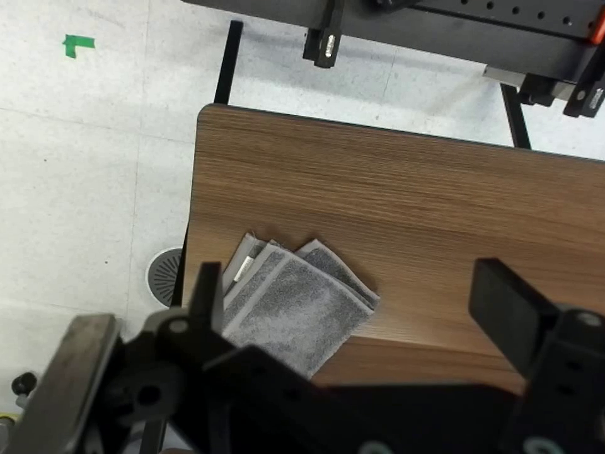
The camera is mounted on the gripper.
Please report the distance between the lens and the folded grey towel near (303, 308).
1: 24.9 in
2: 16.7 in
1
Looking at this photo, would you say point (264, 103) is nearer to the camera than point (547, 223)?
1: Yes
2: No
2
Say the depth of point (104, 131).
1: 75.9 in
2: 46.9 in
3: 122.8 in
2
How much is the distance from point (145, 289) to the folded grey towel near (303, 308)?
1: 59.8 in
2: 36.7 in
2
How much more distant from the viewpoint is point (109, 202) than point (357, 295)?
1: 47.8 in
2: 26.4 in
2
